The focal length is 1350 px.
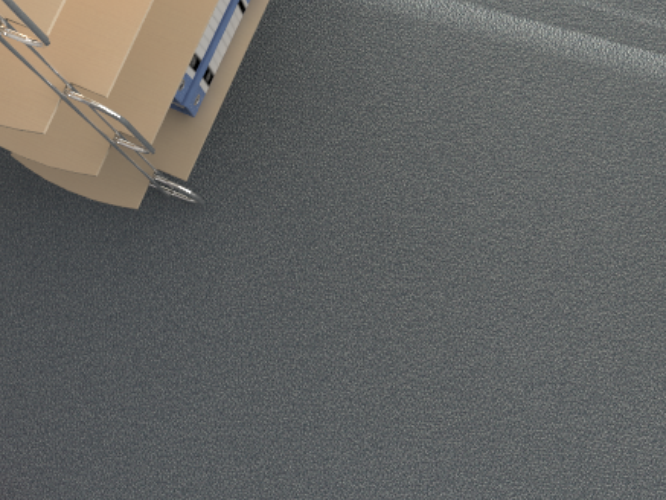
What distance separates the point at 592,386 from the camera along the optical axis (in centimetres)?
217

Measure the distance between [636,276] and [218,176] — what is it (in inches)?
27.8

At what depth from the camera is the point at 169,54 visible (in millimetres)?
1926

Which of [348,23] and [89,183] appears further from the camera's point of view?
[348,23]

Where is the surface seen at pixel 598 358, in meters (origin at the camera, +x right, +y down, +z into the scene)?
(0.42, 0.17, 2.18)

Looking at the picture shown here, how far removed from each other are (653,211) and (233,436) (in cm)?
77

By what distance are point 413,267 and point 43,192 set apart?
2.13 feet

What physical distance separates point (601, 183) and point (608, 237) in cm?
9

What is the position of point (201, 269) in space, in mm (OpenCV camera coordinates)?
(-220, 31, 2264)

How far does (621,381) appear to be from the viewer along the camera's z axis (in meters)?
2.17

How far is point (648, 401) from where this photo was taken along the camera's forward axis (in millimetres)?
2162

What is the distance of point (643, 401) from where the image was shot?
2.16 metres

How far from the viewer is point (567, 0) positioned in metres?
2.28

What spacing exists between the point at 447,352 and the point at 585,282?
0.25m

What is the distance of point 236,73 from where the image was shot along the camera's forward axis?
2.31 m

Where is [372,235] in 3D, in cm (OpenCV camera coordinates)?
(7, -2, 224)

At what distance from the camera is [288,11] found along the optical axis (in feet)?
7.62

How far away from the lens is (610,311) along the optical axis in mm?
2190

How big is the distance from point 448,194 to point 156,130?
56 centimetres
